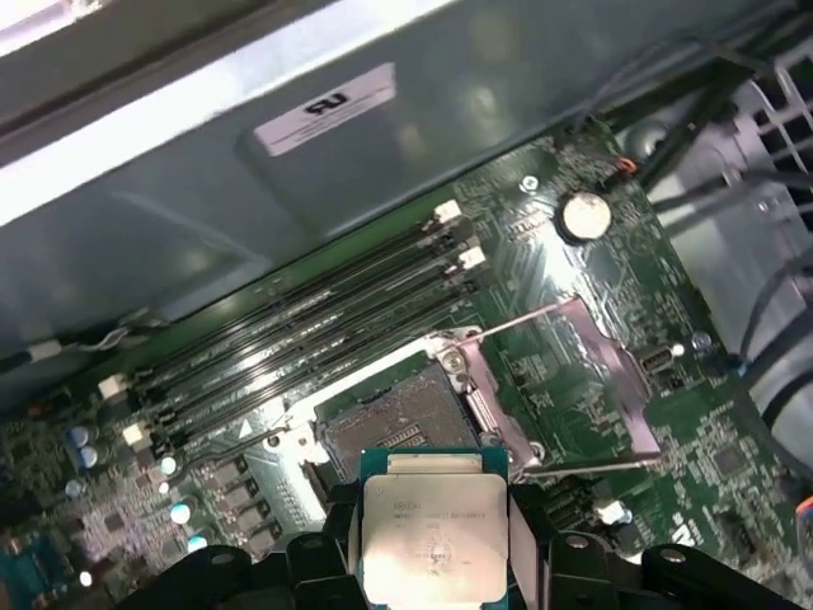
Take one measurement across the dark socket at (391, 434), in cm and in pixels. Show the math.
Real size ≈ 5.9 cm
Edge pixels: (332, 465), (459, 401)
Size in the image = sqrt((459 - 332)^2 + (465 - 401)^2) = 142 px
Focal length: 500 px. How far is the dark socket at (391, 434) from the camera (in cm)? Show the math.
Depth = focal length * real size / size in the image = 500 * 5.9 / 142 = 20.8 cm
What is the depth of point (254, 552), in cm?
20.8
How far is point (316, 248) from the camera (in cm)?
21.6
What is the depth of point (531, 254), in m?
0.217
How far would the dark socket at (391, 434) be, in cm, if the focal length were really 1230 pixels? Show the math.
Depth = focal length * real size / size in the image = 1230 * 5.9 / 142 = 51.1 cm
